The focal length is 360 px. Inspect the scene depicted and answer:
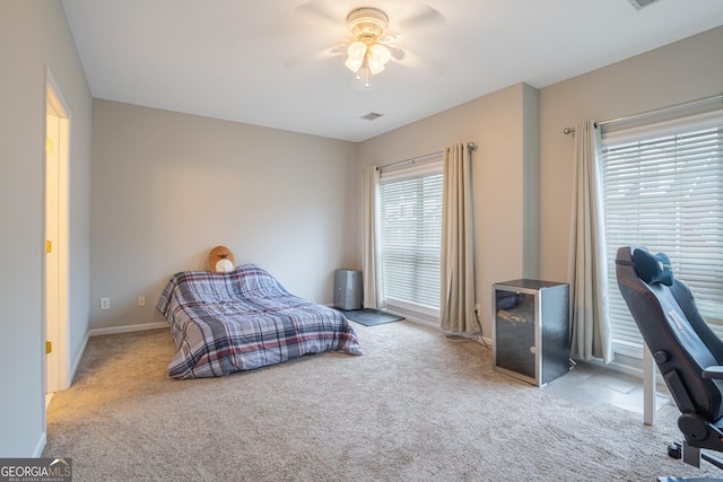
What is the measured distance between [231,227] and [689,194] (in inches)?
182

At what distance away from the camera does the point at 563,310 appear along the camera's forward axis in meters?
3.03

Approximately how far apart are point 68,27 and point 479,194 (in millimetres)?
3714

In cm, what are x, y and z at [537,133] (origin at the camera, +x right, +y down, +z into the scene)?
(173, -106, 357)

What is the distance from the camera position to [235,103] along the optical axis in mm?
4070

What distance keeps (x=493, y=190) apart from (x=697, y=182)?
154 cm

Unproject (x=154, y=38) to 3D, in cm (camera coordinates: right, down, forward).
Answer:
(-156, -152, 272)

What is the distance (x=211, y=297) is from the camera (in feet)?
13.6

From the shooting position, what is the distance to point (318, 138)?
5434 mm

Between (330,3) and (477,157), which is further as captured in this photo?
(477,157)

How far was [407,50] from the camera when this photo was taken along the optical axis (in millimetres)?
2873

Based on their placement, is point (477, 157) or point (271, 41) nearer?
point (271, 41)

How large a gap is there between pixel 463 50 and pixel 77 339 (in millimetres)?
4055

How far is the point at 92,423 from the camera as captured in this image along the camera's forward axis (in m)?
2.20

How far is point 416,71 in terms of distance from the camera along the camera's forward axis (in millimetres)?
3254

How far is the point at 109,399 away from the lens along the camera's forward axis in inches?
99.6

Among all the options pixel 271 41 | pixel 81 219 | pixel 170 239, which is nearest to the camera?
pixel 271 41

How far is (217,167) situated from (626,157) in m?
4.37

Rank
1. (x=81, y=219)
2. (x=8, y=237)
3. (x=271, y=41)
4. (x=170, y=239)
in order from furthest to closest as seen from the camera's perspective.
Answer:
(x=170, y=239), (x=81, y=219), (x=271, y=41), (x=8, y=237)

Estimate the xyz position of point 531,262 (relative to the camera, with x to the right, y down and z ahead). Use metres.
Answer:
(1.65, 0.21, 3.53)

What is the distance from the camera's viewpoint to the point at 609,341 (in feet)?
9.87

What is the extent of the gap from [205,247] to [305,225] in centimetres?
141

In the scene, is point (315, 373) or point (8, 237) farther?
point (315, 373)
